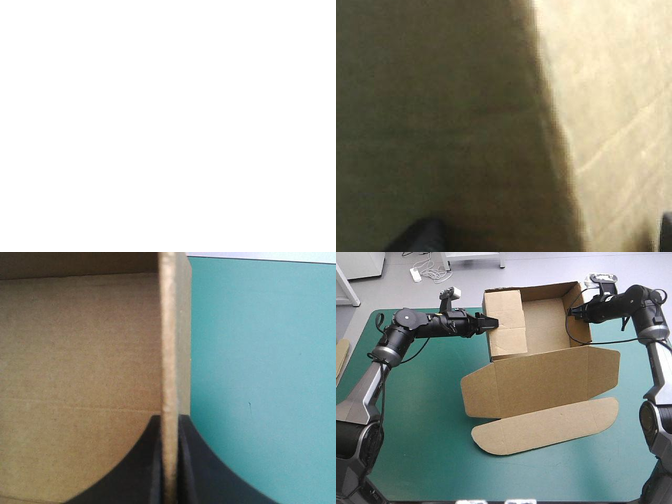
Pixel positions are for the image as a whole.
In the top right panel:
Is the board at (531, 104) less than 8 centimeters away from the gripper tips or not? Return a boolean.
True

